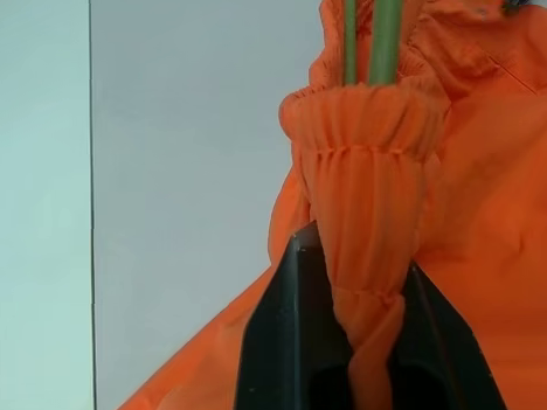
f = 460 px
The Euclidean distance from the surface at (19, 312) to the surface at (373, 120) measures 347 millimeters.
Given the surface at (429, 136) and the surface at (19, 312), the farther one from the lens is the surface at (19, 312).
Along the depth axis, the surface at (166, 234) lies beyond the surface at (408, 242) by 255 millimeters.
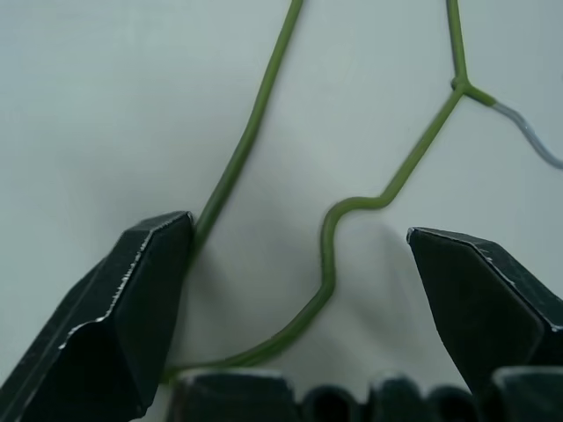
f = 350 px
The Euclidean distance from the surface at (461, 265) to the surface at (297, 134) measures 64 millimeters.
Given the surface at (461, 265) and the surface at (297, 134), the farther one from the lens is the surface at (297, 134).
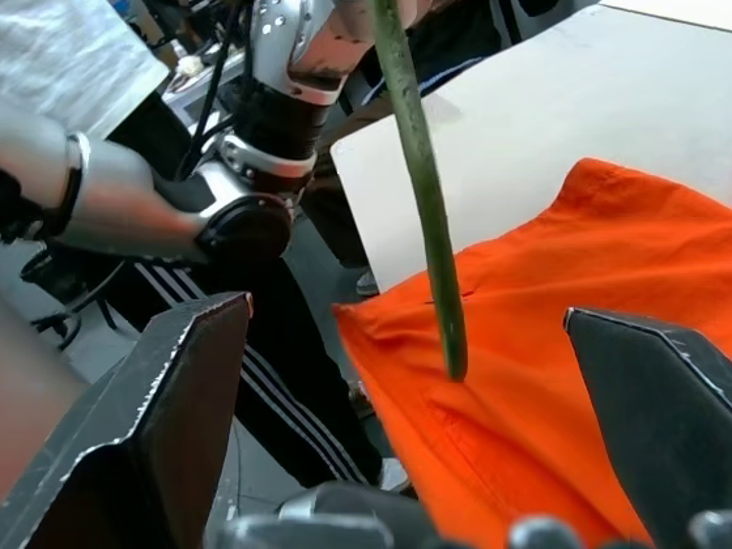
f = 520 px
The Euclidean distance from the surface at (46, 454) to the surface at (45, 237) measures 282 millimeters.
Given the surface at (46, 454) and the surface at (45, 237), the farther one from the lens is the surface at (45, 237).
